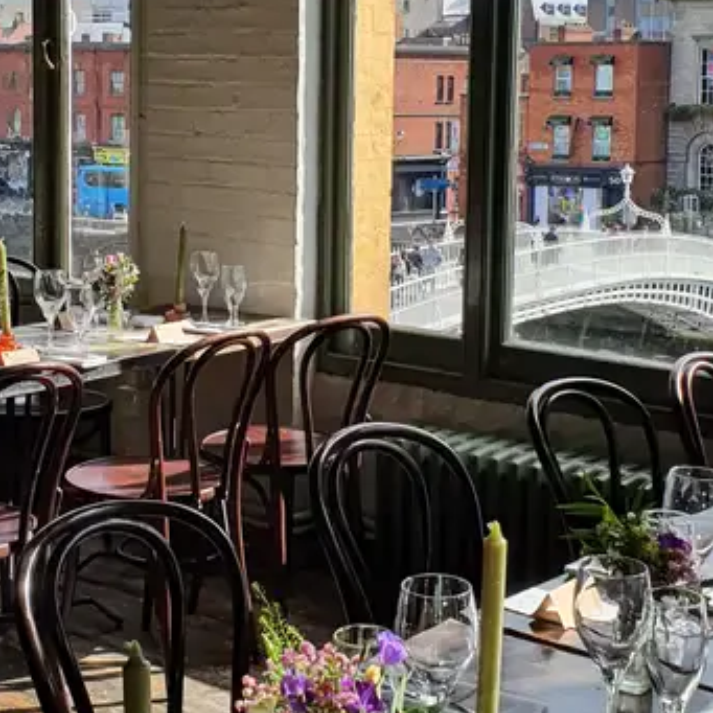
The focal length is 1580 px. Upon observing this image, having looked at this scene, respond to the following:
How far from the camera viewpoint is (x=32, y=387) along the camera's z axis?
14.1 feet

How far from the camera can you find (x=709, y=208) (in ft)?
14.5

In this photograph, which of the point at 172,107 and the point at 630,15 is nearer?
the point at 630,15

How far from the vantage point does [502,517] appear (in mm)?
4644

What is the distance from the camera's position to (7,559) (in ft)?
14.1

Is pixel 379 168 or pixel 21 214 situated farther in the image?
pixel 21 214

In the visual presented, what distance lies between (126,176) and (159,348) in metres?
1.27

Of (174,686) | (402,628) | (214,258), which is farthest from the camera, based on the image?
(214,258)

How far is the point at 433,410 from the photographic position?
5.03 meters

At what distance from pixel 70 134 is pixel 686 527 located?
4.02 metres

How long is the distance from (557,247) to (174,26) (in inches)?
62.6

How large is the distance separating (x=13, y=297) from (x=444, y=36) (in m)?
2.05

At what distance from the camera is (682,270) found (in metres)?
4.49

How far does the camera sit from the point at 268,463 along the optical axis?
4.52m

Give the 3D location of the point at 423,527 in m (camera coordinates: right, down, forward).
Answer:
(0.13, 0.32, 3.05)

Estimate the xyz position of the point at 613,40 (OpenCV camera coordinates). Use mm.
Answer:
(746, -914, 4529)

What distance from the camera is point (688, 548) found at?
7.11 ft

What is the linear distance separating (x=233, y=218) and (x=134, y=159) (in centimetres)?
51

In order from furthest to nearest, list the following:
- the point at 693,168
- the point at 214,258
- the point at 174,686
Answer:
1. the point at 214,258
2. the point at 693,168
3. the point at 174,686

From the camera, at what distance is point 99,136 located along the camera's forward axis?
579 cm

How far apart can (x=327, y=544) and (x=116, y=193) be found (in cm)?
331

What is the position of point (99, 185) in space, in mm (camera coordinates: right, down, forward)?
(-961, -639, 5833)

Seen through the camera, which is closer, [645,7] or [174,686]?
[174,686]
